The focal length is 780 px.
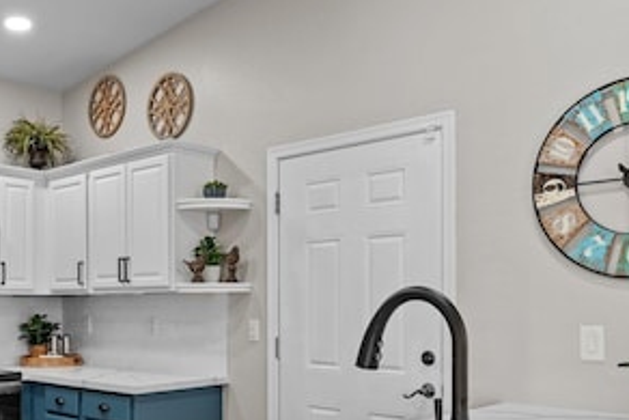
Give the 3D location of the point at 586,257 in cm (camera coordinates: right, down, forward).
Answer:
(93, 18, 286)

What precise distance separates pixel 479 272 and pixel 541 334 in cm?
34

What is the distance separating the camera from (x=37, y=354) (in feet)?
15.1

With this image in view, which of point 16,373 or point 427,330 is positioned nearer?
point 427,330

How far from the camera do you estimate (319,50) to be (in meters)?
3.76

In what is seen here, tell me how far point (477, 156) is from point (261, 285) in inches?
48.8

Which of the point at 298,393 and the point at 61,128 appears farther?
the point at 61,128

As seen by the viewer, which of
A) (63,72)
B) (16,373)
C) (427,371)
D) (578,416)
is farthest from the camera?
(63,72)

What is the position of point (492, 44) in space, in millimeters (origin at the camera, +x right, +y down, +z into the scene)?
(662, -619, 3192)

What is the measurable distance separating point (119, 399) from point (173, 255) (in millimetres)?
762

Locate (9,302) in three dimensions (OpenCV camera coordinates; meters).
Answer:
(-1.89, 0.57, 4.64)

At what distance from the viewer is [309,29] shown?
12.5 feet

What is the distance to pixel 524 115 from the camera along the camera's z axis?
307 cm

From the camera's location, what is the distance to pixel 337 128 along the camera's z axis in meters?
3.64

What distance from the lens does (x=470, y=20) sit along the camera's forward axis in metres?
3.27

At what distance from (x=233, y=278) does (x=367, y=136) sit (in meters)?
1.01

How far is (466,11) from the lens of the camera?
3282mm

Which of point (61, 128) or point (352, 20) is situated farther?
point (61, 128)

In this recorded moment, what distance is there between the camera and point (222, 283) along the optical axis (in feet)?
12.7

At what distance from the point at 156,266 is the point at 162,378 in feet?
1.93

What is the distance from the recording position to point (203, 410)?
3840mm

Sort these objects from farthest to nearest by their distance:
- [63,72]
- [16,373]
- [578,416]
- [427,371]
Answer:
[63,72] > [16,373] > [427,371] > [578,416]

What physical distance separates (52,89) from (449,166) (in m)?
2.95
